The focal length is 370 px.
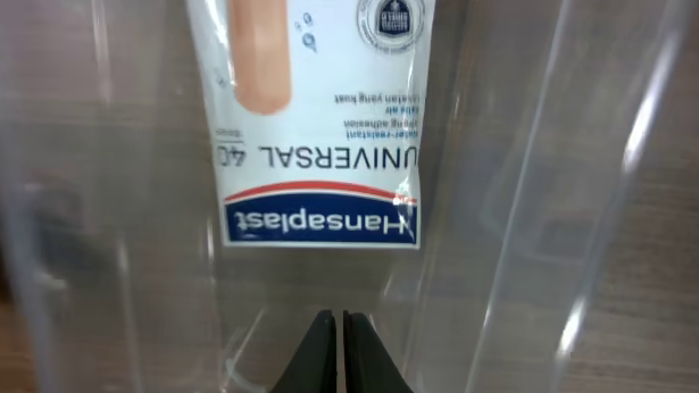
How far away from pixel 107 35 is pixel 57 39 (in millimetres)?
23

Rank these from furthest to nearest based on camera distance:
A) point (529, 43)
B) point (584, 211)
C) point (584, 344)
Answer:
point (584, 344), point (584, 211), point (529, 43)

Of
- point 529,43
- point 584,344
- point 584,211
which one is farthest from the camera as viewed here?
point 584,344

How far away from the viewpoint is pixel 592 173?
0.178m

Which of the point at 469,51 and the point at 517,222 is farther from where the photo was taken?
the point at 517,222

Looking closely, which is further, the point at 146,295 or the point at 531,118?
the point at 146,295

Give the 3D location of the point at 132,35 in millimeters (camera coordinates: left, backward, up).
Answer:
(95, -159, 71)

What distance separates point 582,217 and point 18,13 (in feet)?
0.909

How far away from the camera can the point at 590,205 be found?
184mm

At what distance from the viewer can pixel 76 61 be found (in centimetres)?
16.3

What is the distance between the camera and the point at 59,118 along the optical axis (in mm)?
171

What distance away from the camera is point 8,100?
0.553ft

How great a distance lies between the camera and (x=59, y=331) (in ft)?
0.687

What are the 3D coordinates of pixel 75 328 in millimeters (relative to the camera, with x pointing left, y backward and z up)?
(156, -209, -76)

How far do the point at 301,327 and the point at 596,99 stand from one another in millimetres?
187

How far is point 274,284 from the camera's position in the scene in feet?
0.651

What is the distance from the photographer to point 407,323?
0.676 feet

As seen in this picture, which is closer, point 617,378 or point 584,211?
point 584,211

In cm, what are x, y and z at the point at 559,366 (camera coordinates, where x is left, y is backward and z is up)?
(-12.3, -21.5, -10.0)

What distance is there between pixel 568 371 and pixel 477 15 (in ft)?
0.673

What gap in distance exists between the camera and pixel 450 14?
15.6 cm

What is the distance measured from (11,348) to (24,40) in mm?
174
